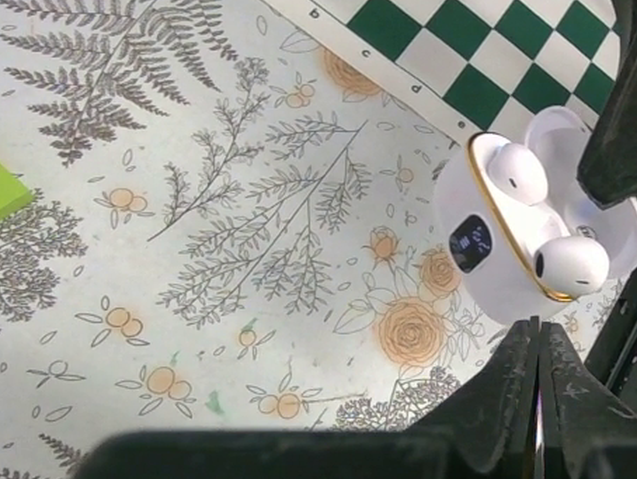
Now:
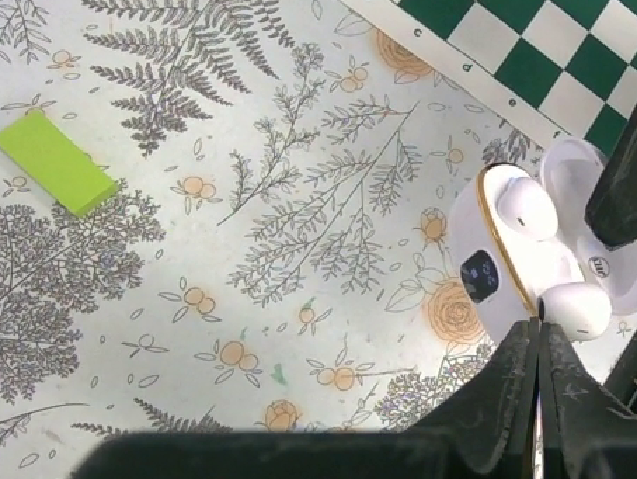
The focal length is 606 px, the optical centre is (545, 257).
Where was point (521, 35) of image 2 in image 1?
[468, 61]
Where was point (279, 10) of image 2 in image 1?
[222, 23]
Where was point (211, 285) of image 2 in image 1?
[138, 306]
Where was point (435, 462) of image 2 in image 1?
on the gripper
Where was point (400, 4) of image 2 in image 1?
[348, 25]
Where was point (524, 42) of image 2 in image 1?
[471, 68]
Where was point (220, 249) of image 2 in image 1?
[151, 266]
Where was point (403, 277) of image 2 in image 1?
[352, 297]
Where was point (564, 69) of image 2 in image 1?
[511, 95]
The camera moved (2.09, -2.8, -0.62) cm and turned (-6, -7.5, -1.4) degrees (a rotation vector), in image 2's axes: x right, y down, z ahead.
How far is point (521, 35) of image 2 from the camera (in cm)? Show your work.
In image 1: (468, 61)
Lens distortion: small
With the camera's turn undone = (468, 61) rotated by (6, 7.5, 1.4) degrees = (552, -11)
Shift in y = -11 - 35 = -46 px
Pixels from centre = -11 - 257 = -268 px
Depth = (focal length × move down - pixels from centre × move ahead) / shift = (606 × (-2.8) - (-268) × (-0.62)) / (-46) = (-1696.8 - 166.16) / (-46) = -1862.96 / (-46) = 40.5 cm
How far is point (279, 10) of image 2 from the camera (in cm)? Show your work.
In image 1: (222, 23)
Lens distortion: small
With the camera's turn undone = (222, 23) rotated by (6, 7.5, 1.4) degrees = (312, -44)
Shift in y = -44 - 10 = -54 px
Pixels from centre = -44 - 257 = -301 px
Depth = (focal length × move down - pixels from centre × move ahead) / shift = (606 × (-2.8) - (-301) × (-0.62)) / (-54) = (-1696.8 - 186.62) / (-54) = -1883.42 / (-54) = 34.9 cm
